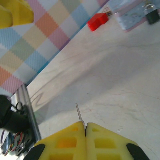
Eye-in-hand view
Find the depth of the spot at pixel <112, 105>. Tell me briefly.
About 283 millimeters from the camera.

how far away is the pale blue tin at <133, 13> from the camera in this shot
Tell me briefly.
Its depth is about 374 millimeters.

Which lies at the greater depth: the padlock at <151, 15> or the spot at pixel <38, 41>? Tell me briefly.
The spot at pixel <38, 41> is further.

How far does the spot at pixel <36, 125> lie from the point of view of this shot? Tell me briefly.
The depth is 410 millimeters.

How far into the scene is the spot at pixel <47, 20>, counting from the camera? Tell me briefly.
I'd say 658 millimeters.

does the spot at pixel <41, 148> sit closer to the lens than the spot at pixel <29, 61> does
Yes.

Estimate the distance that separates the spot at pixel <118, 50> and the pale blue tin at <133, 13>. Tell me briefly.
I'd say 114 millimeters.

